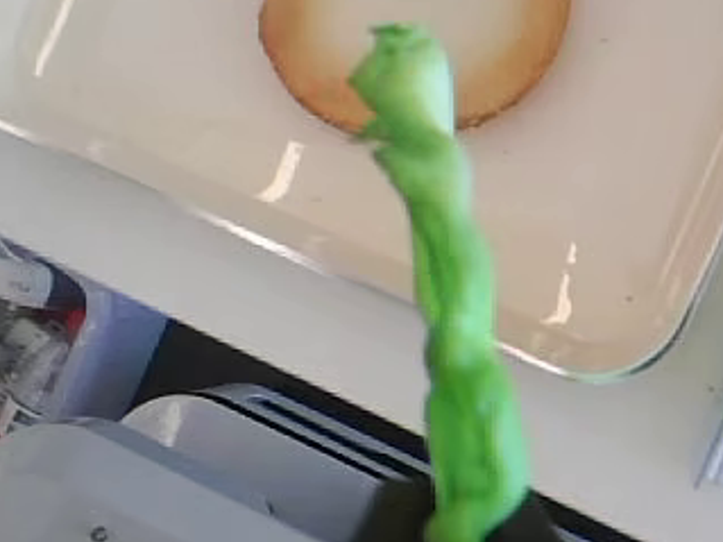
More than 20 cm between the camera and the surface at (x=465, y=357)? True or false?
False.
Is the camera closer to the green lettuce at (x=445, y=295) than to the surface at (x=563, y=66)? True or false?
True.
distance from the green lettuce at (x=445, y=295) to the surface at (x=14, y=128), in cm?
30.0 cm.
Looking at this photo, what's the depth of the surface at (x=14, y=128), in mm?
373 mm.
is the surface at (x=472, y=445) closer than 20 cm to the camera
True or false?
True.
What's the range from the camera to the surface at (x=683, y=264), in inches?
12.8 in.
